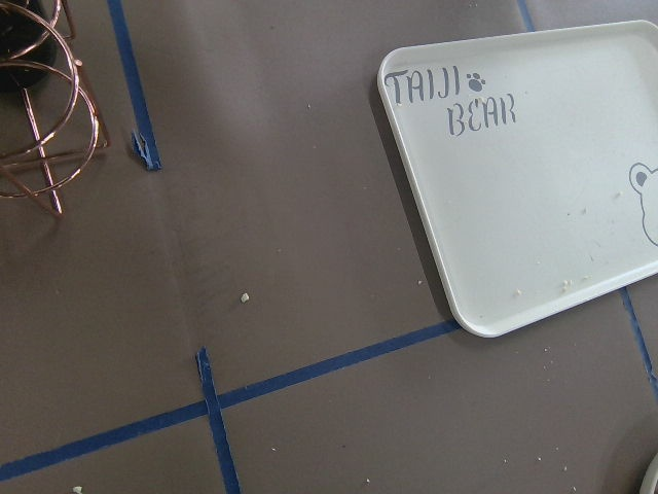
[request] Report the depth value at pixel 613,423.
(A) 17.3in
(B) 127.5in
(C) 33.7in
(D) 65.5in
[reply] (A) 17.3in
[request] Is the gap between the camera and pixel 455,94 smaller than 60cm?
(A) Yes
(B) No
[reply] (A) Yes
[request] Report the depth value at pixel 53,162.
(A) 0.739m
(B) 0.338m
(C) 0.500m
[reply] (B) 0.338m
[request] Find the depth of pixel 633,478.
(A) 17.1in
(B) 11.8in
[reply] (A) 17.1in
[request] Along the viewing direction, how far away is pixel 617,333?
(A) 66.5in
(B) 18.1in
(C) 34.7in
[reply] (B) 18.1in
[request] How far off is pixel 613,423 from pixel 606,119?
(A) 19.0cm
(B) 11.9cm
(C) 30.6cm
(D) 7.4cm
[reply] (C) 30.6cm
